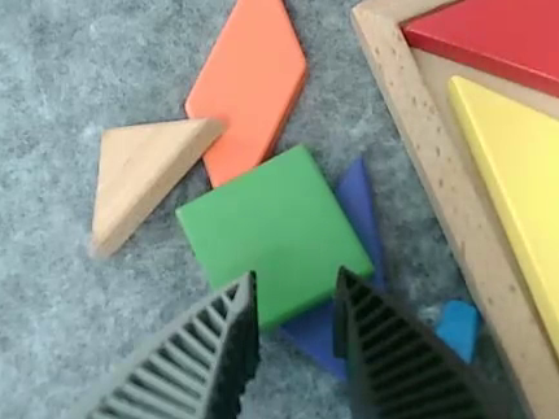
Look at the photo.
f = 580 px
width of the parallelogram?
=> about 1.1 in
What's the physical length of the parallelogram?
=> about 2.0 in
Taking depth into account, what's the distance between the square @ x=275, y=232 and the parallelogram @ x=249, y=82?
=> about 1.8 in
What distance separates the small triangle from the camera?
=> about 6.0 in
